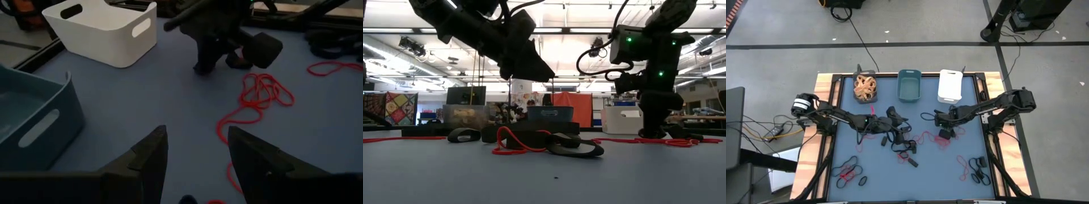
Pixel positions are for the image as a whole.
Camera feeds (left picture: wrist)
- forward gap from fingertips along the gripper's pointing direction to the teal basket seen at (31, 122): 0.06m
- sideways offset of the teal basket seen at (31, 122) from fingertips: 0.16m left
